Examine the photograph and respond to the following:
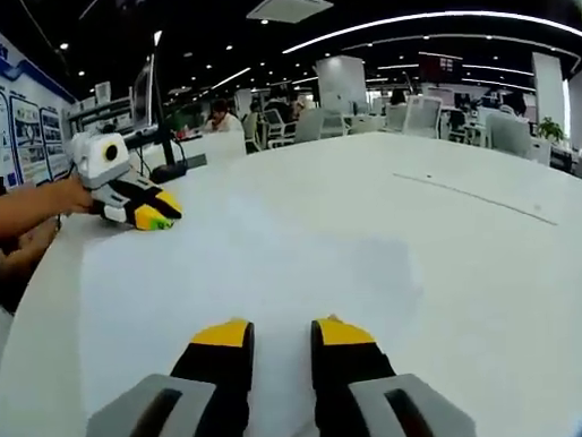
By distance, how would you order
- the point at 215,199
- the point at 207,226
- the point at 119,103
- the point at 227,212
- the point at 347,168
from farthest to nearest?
the point at 119,103
the point at 347,168
the point at 215,199
the point at 227,212
the point at 207,226

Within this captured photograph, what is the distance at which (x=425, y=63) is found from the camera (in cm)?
200.2

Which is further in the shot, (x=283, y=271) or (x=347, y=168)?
(x=347, y=168)

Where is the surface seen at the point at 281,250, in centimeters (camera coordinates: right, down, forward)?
(-0.8, 2.7, 20.2)

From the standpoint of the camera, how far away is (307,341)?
11.6cm

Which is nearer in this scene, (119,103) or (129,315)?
(129,315)

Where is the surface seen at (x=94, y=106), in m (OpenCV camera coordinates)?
(-3.730, -2.127, 3.002)

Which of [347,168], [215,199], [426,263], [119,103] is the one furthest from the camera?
[119,103]

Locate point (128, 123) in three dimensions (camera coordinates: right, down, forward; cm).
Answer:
(-314.0, -183.4, 357.1)

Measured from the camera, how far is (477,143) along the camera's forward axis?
248.6 cm

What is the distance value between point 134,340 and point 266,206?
0.706ft

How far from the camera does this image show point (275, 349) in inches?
4.42

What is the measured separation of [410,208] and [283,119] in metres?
4.563

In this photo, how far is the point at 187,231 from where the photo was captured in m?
0.252

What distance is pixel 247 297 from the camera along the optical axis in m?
0.152

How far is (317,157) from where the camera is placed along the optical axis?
543 mm

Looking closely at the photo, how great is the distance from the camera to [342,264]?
0.576ft

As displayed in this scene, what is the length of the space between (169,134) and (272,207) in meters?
0.745

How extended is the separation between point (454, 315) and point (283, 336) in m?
0.104

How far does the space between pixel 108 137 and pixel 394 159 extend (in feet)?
1.751

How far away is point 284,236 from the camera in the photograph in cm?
22.3

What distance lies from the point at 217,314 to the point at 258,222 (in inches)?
5.19
